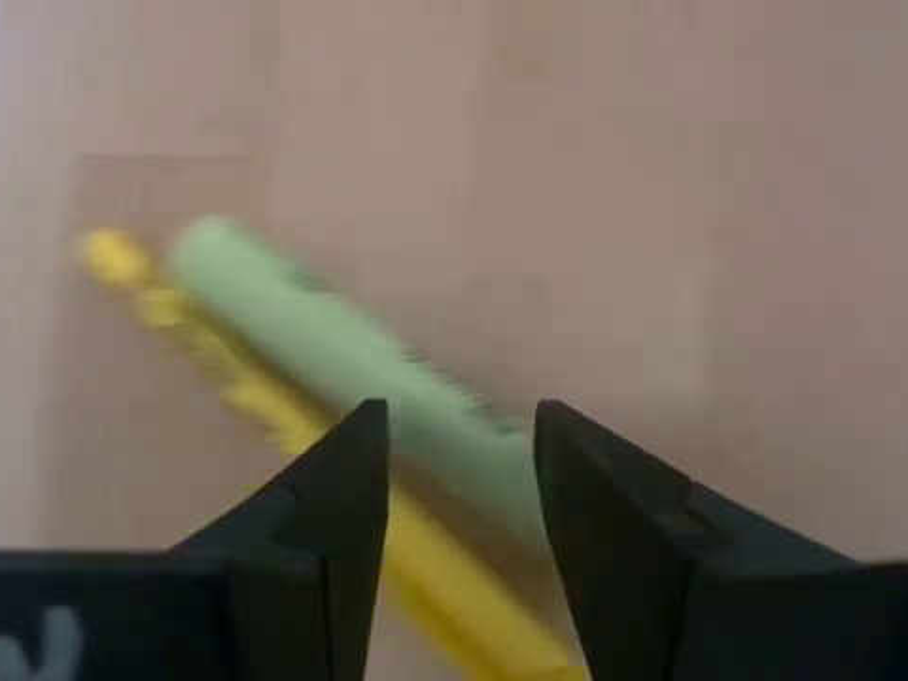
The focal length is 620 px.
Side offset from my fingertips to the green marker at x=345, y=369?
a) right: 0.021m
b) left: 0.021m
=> b
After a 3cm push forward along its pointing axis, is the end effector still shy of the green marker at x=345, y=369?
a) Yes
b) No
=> b
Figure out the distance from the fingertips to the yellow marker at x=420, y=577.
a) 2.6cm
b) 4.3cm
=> a
